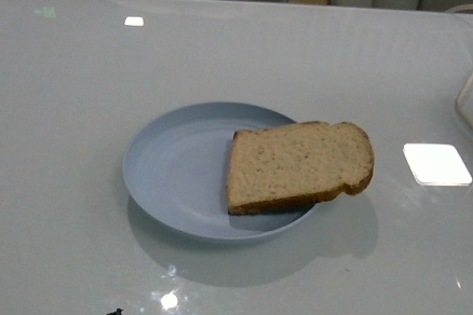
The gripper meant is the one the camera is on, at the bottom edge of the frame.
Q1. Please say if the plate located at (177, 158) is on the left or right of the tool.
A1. Left.

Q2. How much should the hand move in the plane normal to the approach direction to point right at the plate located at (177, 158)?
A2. Left 85 mm, down 104 mm.

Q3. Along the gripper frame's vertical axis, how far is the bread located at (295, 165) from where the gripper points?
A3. Down 92 mm.

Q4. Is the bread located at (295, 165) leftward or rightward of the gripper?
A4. Right.

